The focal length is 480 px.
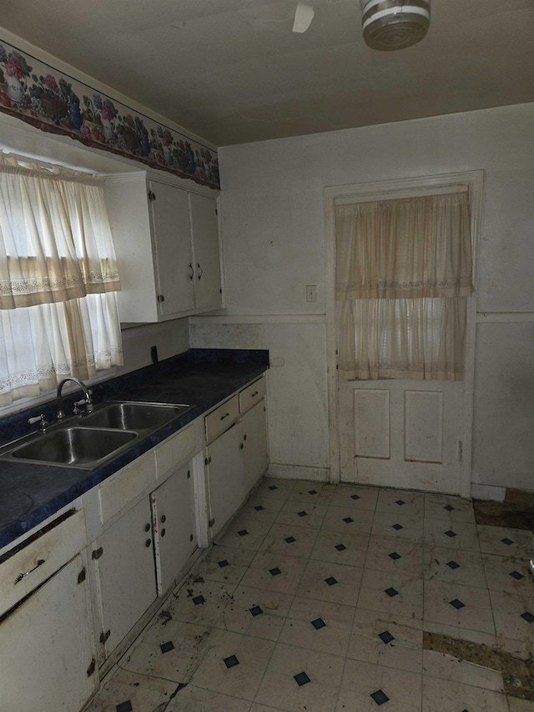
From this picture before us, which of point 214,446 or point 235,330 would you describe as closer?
point 214,446

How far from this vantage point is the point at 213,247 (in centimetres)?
348

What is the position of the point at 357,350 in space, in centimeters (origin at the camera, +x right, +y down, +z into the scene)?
(65, -4, 346)

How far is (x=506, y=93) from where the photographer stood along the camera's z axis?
2.69 m

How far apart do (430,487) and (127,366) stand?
2.29m

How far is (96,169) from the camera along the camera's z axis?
252 cm

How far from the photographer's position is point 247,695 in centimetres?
188

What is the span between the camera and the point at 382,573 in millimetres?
2600

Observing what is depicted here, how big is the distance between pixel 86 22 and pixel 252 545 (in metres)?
2.68

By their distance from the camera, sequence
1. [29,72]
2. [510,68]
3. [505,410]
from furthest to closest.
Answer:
[505,410]
[510,68]
[29,72]

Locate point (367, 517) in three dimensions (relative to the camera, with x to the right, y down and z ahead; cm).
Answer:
(66, 107, 317)

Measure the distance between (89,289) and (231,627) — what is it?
1.79 metres

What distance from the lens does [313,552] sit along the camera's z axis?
281 centimetres

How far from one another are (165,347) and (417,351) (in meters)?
1.79

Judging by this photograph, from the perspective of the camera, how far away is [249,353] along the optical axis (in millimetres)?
3742

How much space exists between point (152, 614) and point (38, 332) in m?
1.44

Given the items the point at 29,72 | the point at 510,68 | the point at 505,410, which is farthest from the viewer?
the point at 505,410

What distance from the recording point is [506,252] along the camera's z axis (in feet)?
9.99

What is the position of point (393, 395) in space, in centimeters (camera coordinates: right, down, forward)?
(91, 28, 345)

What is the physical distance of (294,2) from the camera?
1.68 metres

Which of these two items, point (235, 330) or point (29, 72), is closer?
point (29, 72)

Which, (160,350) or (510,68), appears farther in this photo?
(160,350)

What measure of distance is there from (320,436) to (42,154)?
2563mm
